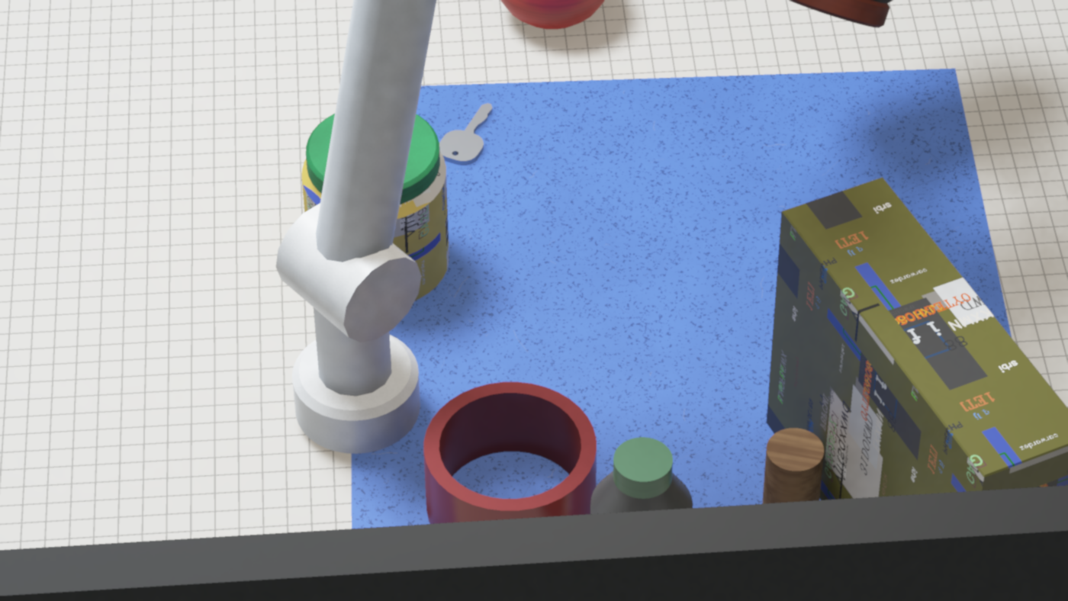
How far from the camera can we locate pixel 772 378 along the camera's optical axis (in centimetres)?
169.0

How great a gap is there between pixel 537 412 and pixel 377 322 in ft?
0.346

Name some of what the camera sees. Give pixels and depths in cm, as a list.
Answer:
- key (465,140): 187.9 cm

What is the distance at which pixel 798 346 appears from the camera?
1640 millimetres

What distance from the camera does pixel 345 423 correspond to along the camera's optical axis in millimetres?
1684

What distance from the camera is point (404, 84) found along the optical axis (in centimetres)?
155.9

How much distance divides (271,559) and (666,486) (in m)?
0.537

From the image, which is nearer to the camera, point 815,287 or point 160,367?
point 815,287

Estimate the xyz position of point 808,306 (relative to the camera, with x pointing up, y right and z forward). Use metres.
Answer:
(-0.003, 0.143, 1.610)

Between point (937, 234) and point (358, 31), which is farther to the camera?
point (937, 234)

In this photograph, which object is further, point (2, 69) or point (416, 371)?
point (2, 69)

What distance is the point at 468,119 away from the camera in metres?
1.898

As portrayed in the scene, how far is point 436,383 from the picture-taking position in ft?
5.718

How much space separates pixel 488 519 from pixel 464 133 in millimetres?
342

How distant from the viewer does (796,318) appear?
1629 millimetres

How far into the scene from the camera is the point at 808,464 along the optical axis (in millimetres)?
1636

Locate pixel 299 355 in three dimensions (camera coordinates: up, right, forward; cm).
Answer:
(-3.1, -13.0, 171.5)

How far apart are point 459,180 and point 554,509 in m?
0.305
